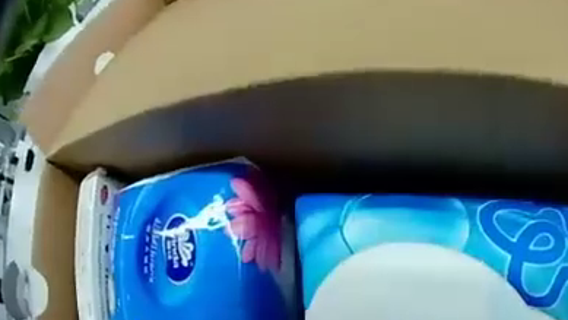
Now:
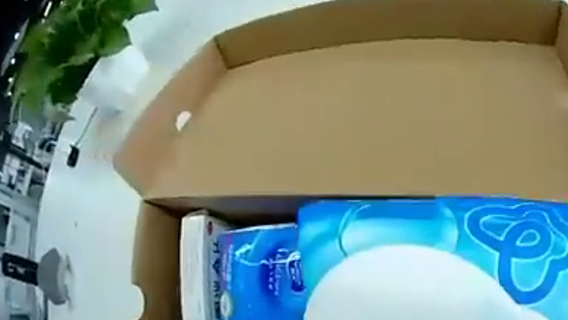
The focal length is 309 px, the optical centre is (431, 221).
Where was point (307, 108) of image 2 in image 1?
[229, 8]
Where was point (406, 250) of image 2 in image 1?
moved
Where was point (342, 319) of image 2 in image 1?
moved
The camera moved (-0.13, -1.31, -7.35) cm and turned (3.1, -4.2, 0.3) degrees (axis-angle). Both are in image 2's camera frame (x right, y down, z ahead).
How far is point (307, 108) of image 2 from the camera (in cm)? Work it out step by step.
In image 1: (229, 8)
Lens distortion: too large to triangulate
Estimated depth ≈ 16.5 cm
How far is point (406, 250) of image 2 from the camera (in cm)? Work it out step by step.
In image 1: it moved, so can't triangulate
Estimated depth ≈ 7.3 cm
